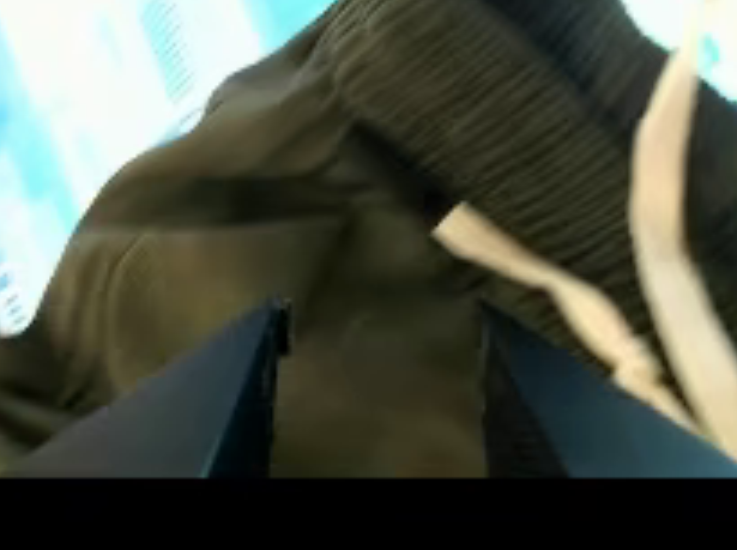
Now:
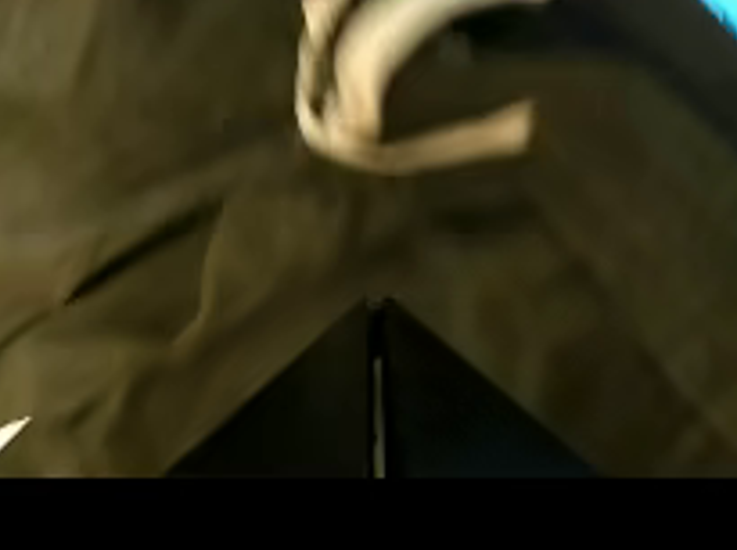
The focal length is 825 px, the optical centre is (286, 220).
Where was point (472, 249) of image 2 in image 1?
out of view
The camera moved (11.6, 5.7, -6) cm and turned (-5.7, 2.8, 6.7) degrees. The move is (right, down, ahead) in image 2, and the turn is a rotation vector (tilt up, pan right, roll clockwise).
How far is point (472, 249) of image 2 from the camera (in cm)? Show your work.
Same point in image 1: out of view, so can't triangulate
Estimated depth ≈ 28.2 cm
